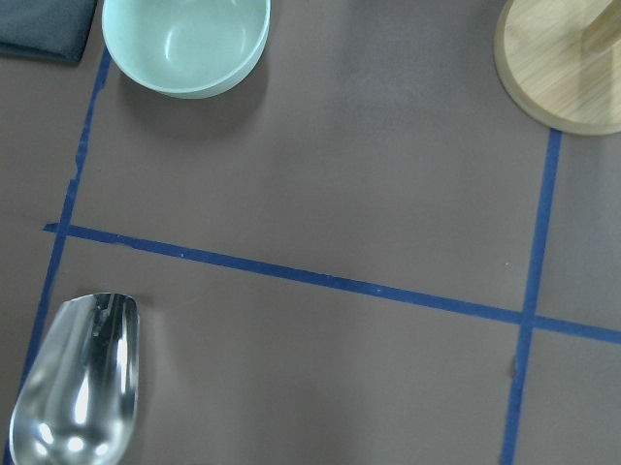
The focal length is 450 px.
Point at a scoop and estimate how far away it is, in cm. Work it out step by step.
Location: (74, 412)
Endpoints: (26, 379), (138, 379)
Span in pixels = 138 - 26 = 112 px
Physical span ≈ 9.2 cm
Distance from the camera = focal length × physical span / span in pixels = 450 × 9.2 / 112 = 37.0 cm
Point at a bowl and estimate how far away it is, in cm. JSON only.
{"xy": [184, 48], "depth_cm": 39.9}
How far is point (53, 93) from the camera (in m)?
0.413
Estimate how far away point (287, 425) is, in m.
0.364
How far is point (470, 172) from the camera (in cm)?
37.2
